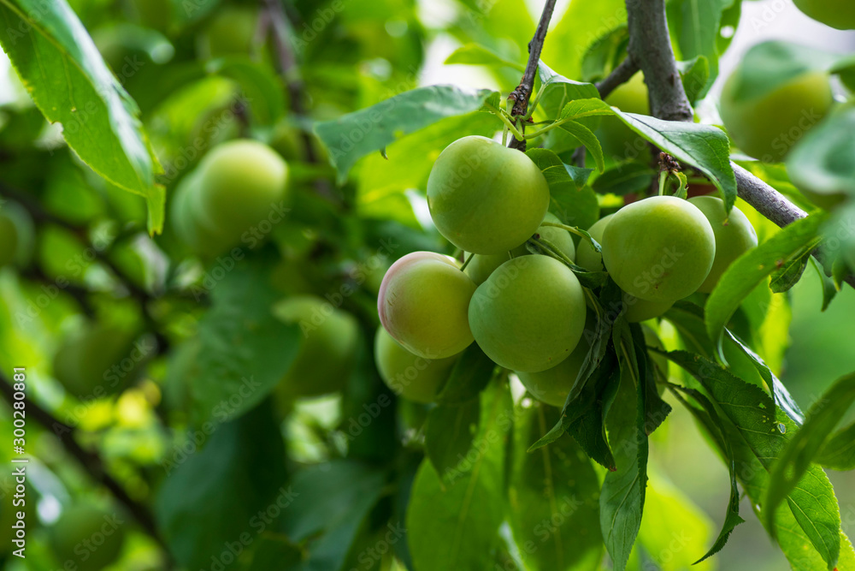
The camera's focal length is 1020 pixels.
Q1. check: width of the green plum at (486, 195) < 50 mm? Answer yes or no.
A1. yes

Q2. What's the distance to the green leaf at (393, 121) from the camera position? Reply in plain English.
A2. Close to 331 mm.

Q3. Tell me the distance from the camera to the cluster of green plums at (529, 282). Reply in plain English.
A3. 313 mm.

